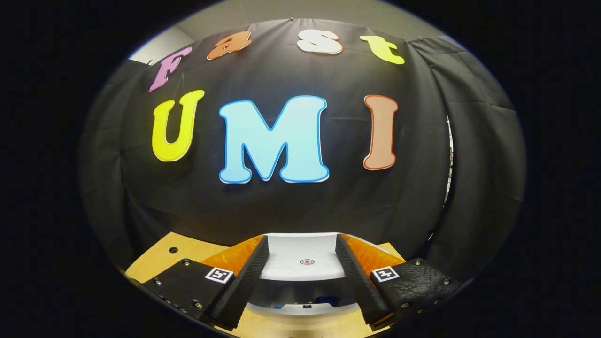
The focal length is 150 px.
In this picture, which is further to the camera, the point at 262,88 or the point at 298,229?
the point at 298,229

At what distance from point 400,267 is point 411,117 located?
2.016ft

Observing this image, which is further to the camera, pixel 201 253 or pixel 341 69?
pixel 201 253

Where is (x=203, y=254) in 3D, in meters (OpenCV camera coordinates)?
(-0.434, 0.399, 0.457)

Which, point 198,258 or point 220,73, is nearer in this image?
point 220,73

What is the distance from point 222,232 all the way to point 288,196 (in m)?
0.341

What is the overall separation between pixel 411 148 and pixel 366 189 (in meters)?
0.272

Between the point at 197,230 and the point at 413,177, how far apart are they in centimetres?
97.2

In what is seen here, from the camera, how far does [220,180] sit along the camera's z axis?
1.460ft

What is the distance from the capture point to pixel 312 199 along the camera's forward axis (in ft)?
1.569

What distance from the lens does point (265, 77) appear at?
0.384m

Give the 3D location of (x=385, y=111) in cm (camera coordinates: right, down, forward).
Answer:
(28.9, -24.6, 41.5)

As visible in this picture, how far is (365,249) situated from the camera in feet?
0.355

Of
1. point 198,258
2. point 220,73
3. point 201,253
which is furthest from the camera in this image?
point 201,253

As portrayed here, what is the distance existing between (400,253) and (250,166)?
847mm

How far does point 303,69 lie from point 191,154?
506 mm

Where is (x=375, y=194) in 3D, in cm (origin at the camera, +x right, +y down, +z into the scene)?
(28.1, 8.8, 51.1)

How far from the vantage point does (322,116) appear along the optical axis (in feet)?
1.343

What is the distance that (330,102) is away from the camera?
0.403 m

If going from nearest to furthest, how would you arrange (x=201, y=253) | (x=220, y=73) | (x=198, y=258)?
1. (x=220, y=73)
2. (x=198, y=258)
3. (x=201, y=253)

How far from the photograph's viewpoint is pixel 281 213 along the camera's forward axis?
1.595ft

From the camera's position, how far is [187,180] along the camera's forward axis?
441 mm

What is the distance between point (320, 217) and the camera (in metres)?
0.505
